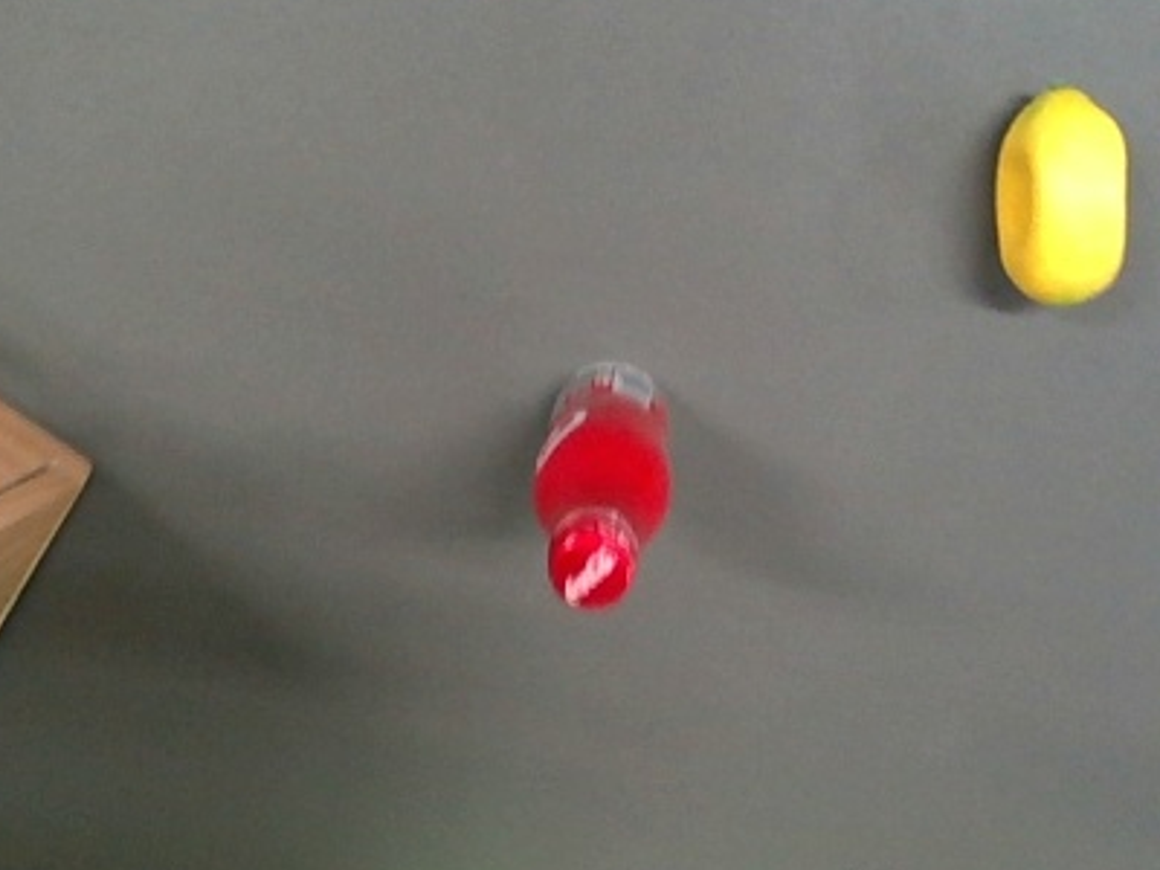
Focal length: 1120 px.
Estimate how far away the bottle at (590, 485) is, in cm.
42.1
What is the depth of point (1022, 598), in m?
0.542
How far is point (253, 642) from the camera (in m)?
0.567
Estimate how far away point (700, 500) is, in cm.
53.2
